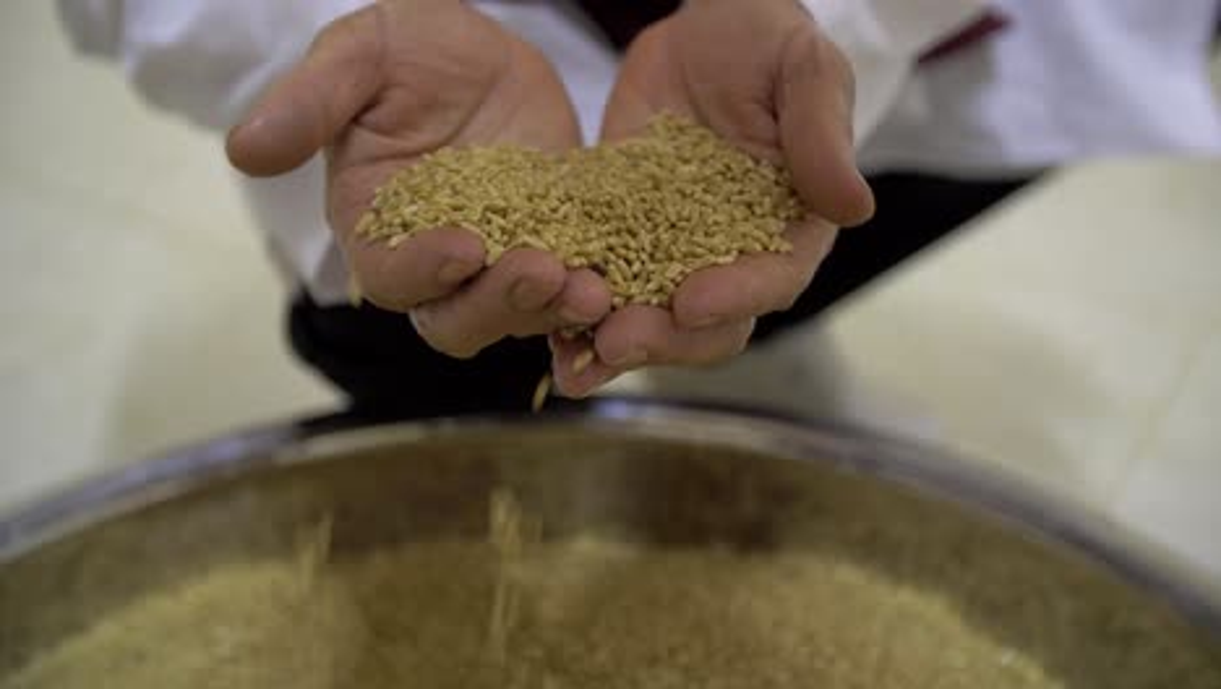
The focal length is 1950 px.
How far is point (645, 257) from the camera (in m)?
0.647
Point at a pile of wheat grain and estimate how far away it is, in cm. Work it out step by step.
Position in the image: (603, 204)
Edge pixels: (374, 199), (802, 210)
Apparent size = √((802 - 374)² + (210 - 199)²) = 428 px
True size ≈ 14.5 cm
Depth = focal length × true size / apparent size = 1950 × 14.5 / 428 = 66.1 cm
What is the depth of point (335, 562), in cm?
83.5
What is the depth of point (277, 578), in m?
0.825
